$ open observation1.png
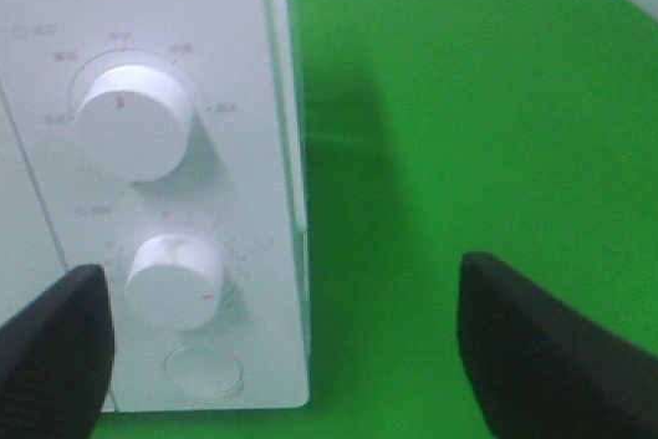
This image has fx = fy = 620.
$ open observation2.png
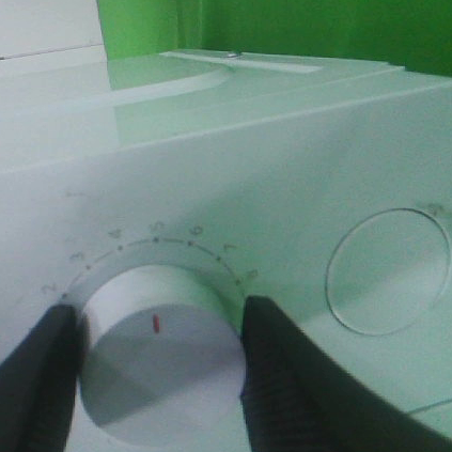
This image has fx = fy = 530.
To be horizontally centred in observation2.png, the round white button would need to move left.
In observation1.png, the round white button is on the left.
